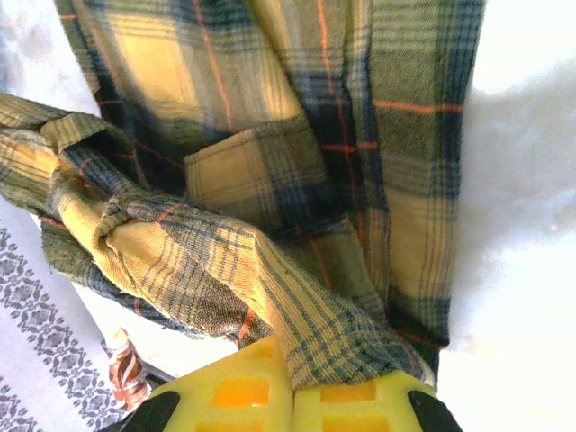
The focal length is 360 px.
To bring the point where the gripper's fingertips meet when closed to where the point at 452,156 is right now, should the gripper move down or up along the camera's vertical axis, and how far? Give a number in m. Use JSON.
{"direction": "up", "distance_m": 0.062}

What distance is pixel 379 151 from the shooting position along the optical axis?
0.534ft

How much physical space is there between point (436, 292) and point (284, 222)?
0.088 metres

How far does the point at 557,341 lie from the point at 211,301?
0.158 m

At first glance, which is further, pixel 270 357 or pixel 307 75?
pixel 307 75

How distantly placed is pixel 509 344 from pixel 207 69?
207 millimetres

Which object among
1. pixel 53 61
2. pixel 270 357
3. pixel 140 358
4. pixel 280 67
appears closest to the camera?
pixel 270 357

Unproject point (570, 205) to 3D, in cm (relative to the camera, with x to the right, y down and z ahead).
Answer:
(10.8, -0.5, 13.5)

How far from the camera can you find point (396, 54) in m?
0.139

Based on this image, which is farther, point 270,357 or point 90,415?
point 90,415

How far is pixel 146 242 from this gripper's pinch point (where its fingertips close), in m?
0.069

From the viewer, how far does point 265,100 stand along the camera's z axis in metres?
0.177

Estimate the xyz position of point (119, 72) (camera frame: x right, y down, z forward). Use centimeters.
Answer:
(-10.8, -9.4, 22.4)

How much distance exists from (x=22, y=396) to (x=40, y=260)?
0.870 ft

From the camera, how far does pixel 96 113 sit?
0.325 metres

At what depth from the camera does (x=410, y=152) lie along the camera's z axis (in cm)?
15.4

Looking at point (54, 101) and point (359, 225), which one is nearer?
point (359, 225)

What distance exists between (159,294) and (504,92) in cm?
14.8

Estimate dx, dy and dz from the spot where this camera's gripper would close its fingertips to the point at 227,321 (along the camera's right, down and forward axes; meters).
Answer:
(-0.022, 0.000, 0.028)

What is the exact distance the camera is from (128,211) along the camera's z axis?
5.20 inches

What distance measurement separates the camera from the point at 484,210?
15.5 cm

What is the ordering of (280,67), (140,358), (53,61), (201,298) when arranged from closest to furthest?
(201,298) < (280,67) < (53,61) < (140,358)

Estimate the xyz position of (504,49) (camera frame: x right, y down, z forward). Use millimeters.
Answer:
(77, -61, 125)

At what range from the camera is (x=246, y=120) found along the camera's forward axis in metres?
0.192

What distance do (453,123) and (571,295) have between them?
89 millimetres

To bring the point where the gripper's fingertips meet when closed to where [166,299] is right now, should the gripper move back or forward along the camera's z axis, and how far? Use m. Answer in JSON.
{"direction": "forward", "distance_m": 0.034}

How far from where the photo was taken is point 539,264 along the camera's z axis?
15.1cm
